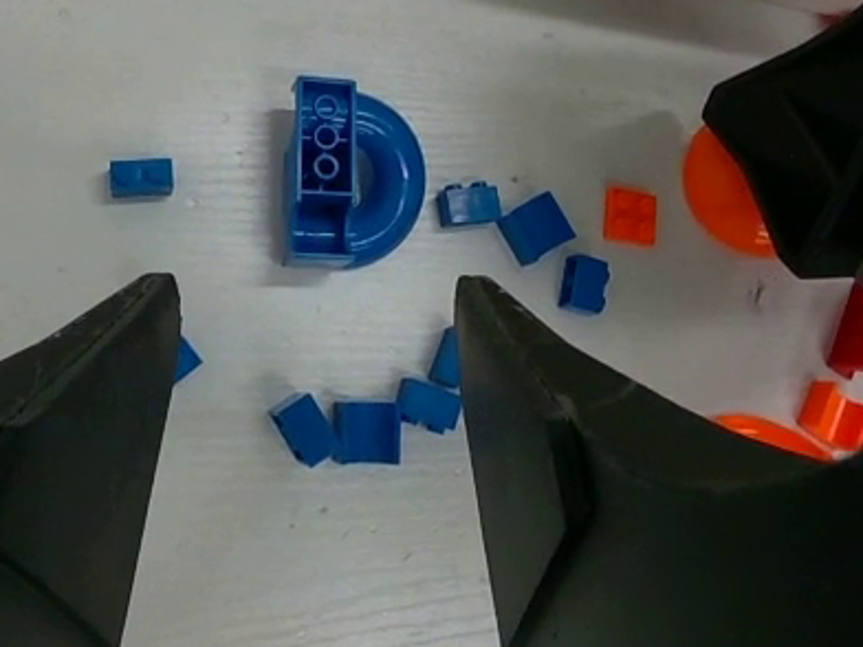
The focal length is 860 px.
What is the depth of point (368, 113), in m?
0.233
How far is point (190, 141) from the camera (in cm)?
23.3
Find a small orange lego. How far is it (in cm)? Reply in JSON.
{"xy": [632, 207], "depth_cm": 26.2}
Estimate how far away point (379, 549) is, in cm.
22.5
